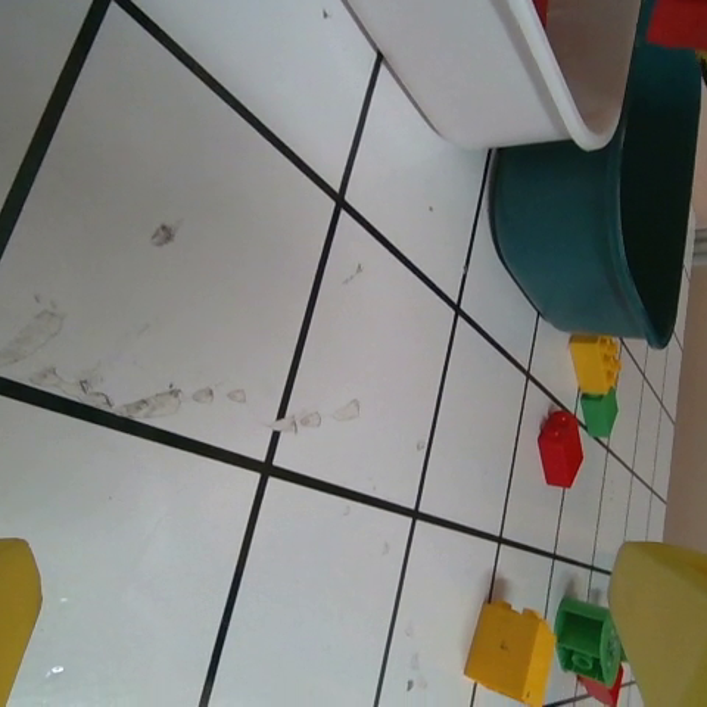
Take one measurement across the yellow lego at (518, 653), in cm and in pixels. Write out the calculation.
Real span ≈ 4.2 cm
Edge pixels: (471, 639), (550, 664)
Apparent span = √((550 - 471)² + (664 - 639)²) = 83 px
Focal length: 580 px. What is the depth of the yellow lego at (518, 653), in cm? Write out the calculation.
Depth = focal length · real span / apparent span = 580 · 4.2 / 83 = 29.3 cm
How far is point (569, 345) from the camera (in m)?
0.412
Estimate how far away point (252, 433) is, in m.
0.185
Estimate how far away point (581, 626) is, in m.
0.405
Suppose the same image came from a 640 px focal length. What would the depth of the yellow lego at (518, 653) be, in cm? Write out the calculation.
Depth = focal length · real span / apparent span = 640 · 4.2 / 83 = 32.4 cm
